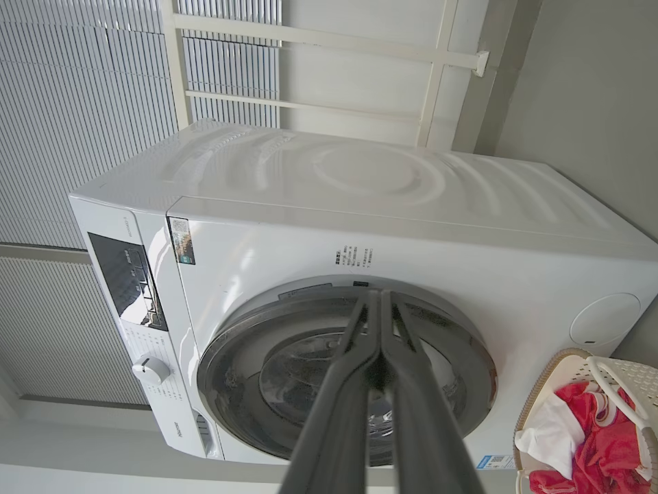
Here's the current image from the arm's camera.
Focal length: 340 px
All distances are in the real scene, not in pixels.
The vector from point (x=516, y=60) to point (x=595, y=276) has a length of 87.3 centimetres.
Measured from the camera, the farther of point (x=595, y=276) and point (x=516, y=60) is point (x=516, y=60).
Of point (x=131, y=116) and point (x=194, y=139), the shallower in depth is point (x=194, y=139).
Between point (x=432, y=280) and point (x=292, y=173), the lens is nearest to point (x=432, y=280).
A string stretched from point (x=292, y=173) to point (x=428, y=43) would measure 94.4 centimetres.
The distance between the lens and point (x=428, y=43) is 119.5 centimetres.
